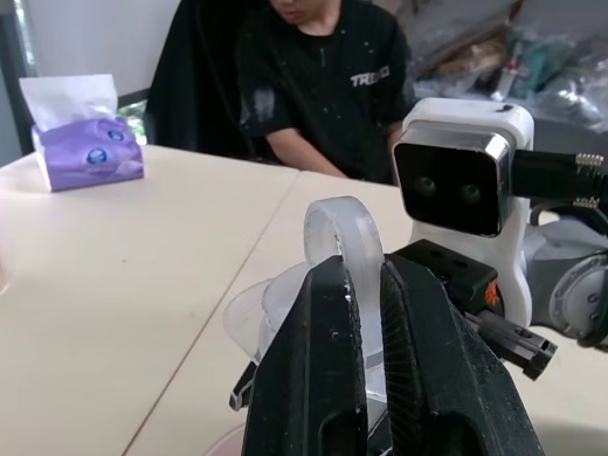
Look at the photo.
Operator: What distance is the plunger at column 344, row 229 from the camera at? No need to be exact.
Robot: 10 cm
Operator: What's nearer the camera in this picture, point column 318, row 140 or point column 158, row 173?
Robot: point column 158, row 173
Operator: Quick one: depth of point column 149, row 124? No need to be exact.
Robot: 106 cm
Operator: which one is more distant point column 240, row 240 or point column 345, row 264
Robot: point column 240, row 240
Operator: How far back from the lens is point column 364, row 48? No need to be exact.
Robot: 99 cm
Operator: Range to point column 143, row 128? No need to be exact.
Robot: 108 cm
